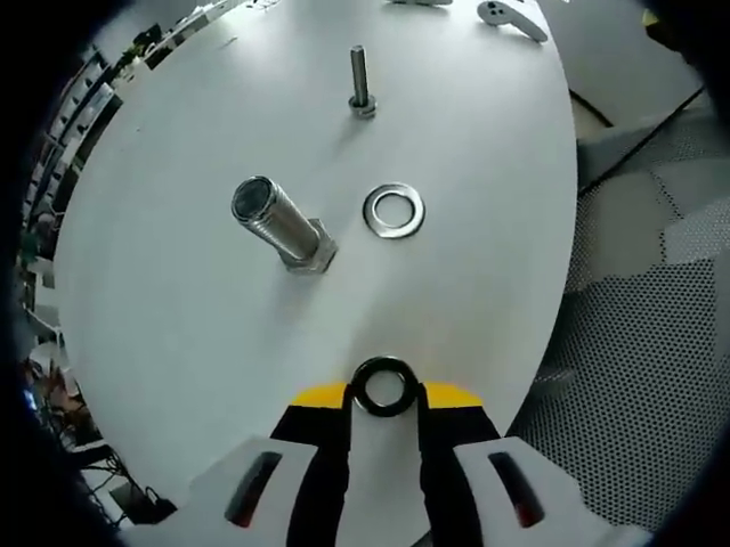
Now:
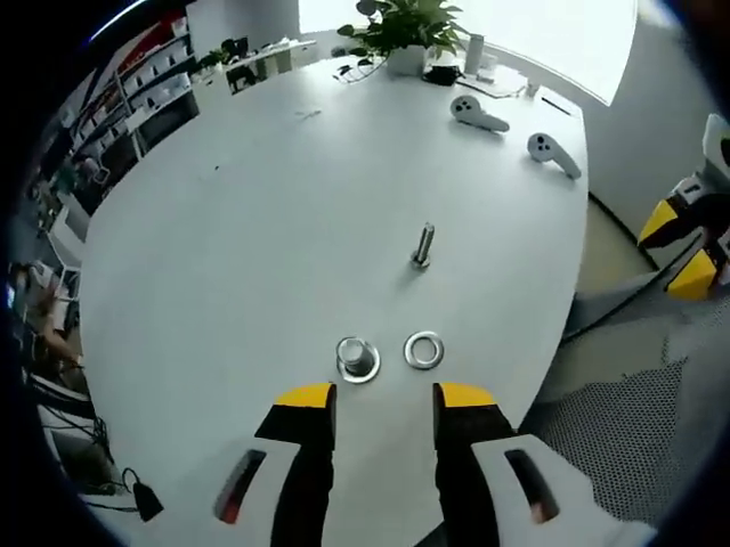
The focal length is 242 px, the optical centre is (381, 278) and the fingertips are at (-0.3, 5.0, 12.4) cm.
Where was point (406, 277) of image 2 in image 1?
[349, 130]
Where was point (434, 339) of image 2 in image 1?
[408, 193]
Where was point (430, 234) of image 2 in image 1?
[360, 55]
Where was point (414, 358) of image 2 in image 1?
[382, 224]
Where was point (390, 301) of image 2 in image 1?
[334, 160]
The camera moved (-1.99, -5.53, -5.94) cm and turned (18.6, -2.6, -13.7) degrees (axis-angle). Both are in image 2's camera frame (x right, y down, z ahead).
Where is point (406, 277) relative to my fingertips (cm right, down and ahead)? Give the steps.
Match in image 1: (349, 130)
Lens distortion: too large to triangulate
Depth by eye ≈ 24.4 cm
Right of the camera = (x - centre x) × depth / focal length = (406 - 381) × 24.4 / 242 = 2.5 cm
Down from the camera = (y - centre y) × depth / focal length = (277 - 278) × 24.4 / 242 = -0.1 cm
Offset = (right, down, depth) - fingertips = (2.5, -0.1, 24.4) - (-0.3, 5.0, 12.4) = (2.8, -5.1, 12.0) cm
Between the fingers? no
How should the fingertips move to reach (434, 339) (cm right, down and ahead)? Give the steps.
Match in image 1: (408, 193)
Lens distortion: too large to triangulate
Depth by eye ≈ 21.3 cm
Right of the camera ≈ 4.9 cm
Down from the camera ≈ 5.6 cm
Offset = (right, down, depth) - fingertips = (4.9, 5.6, 21.3) - (-0.3, 5.0, 12.4) = (5.2, 0.6, 8.9) cm
Between the fingers? no
